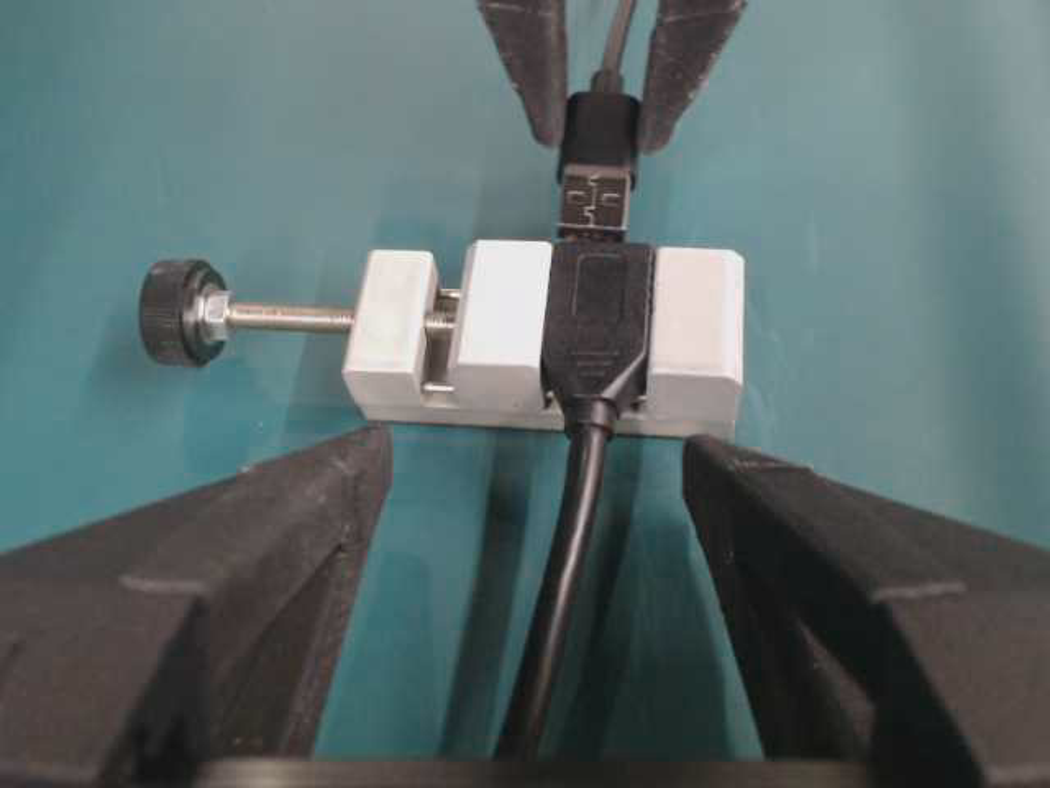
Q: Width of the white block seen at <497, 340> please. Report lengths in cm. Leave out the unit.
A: 1.4
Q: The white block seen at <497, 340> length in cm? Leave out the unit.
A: 2.9
